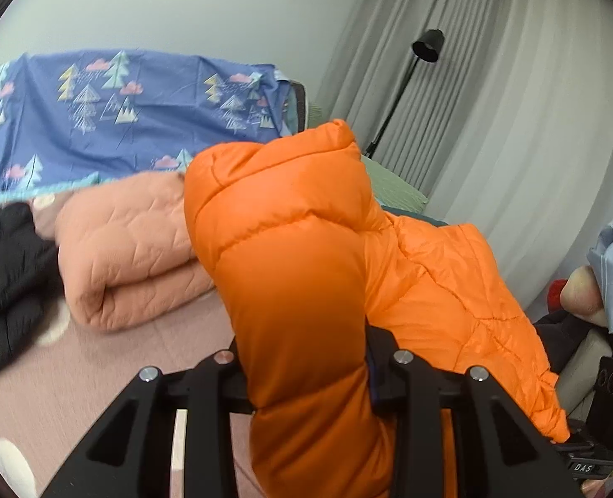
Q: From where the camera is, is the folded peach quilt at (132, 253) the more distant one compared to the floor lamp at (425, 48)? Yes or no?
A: No.
